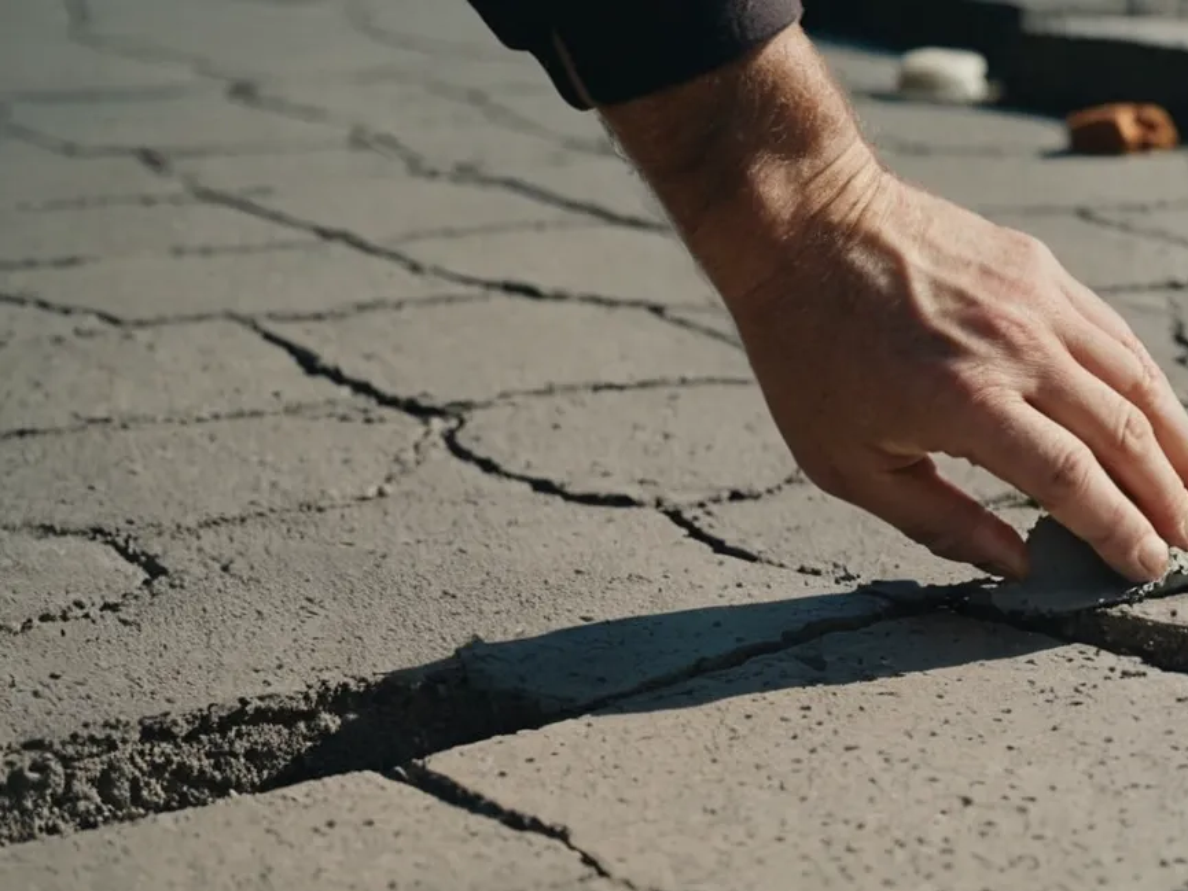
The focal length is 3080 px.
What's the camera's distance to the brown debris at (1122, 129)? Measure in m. 1.55
